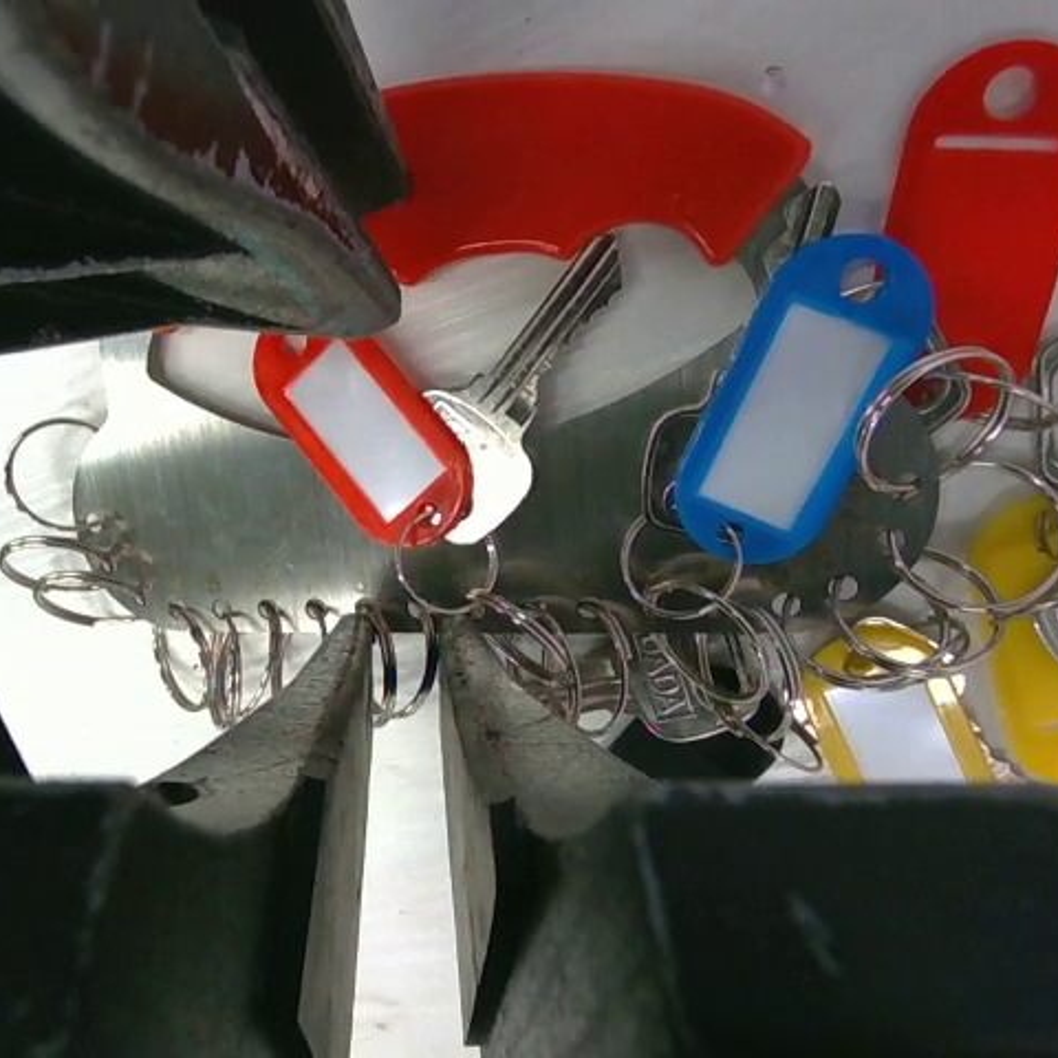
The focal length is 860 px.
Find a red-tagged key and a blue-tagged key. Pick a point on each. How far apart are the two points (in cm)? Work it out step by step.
Red-tagged key: at (344, 402), depth ≈ 14.5 cm
Blue-tagged key: at (765, 468), depth ≈ 12.5 cm
Difference in the image plane ≈ 6.4 cm
Depth difference = 14.5 - 12.5 = 2.0 cm
Total distance = sqrt(difference in the image plane^2 + depth difference^2) = sqrt(6.4^2 + 2.0^2) = 6.7 cm
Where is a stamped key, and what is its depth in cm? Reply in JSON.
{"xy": [488, 413], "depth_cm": 14.1}
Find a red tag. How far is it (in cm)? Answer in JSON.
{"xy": [992, 177], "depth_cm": 11.2}
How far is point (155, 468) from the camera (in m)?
0.166
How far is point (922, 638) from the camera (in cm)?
13.2
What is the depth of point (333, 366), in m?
0.145
